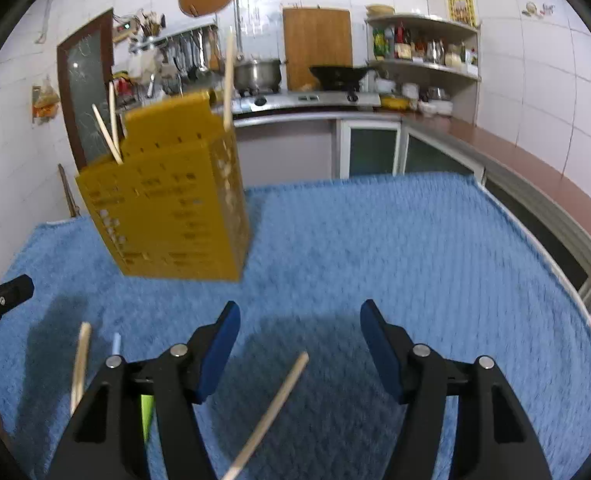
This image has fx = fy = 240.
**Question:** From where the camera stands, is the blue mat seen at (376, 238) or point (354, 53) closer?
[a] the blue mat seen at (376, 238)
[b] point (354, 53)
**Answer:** [a]

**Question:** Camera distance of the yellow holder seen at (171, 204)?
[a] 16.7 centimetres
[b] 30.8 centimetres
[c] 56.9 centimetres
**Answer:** [a]

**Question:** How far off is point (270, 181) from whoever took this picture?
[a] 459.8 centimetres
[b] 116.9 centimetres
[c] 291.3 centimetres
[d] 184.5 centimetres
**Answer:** [b]

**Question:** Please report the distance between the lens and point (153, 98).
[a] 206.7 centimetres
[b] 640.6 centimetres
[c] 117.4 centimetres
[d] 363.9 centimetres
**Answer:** [c]

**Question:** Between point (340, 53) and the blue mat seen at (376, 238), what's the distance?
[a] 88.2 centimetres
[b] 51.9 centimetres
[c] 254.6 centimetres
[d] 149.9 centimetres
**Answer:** [d]

